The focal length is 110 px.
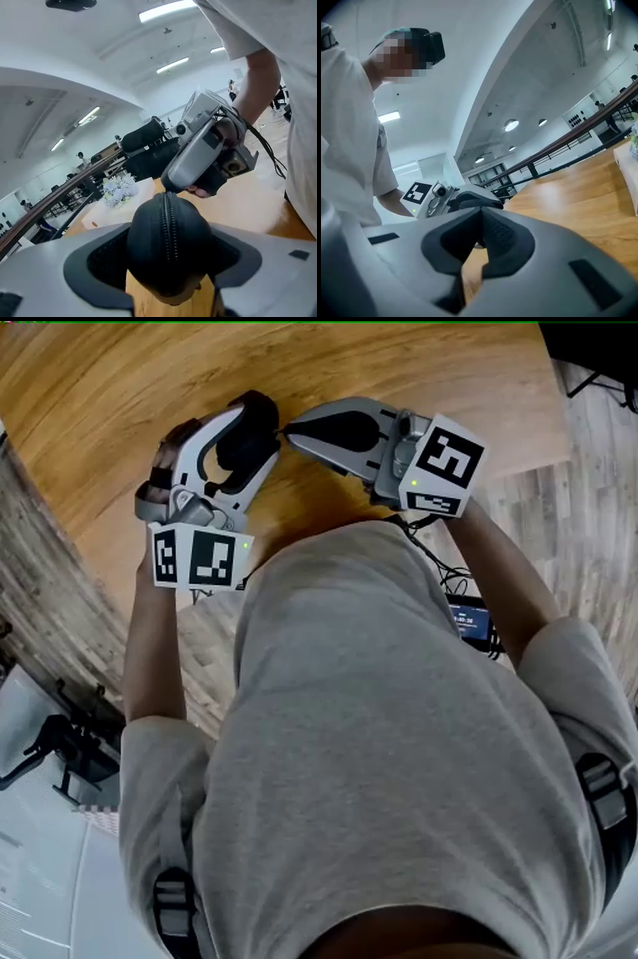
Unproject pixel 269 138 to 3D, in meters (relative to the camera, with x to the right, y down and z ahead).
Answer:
(2.174, -0.435, 1.733)

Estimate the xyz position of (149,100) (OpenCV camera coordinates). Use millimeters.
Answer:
(-373, -2280, 4376)

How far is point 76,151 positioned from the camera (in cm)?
486.2

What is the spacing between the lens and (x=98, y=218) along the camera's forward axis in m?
0.405

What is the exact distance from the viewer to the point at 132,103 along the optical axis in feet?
11.083

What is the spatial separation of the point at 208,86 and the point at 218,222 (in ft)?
16.302

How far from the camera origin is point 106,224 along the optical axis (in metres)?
0.401

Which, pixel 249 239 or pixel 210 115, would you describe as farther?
pixel 210 115

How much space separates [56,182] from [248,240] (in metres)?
5.954

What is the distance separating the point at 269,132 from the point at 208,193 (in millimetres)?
2997

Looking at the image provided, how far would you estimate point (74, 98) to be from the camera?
2.936 m

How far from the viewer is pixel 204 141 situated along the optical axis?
0.121 meters

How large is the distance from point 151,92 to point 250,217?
193.91 inches

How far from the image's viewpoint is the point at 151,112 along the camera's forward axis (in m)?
4.487

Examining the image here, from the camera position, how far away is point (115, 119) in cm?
451.9

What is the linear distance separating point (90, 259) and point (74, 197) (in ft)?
14.103

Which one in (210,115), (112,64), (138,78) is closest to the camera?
(210,115)

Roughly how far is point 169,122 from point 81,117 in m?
3.530

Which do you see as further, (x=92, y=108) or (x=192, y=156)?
(x=92, y=108)

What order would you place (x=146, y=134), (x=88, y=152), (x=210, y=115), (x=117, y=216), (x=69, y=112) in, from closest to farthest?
(x=210, y=115), (x=117, y=216), (x=146, y=134), (x=69, y=112), (x=88, y=152)

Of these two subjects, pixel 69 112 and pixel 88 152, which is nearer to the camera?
pixel 69 112

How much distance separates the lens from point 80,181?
0.924m

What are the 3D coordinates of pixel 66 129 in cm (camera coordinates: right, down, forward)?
(-393.4, -129.9, 423.5)
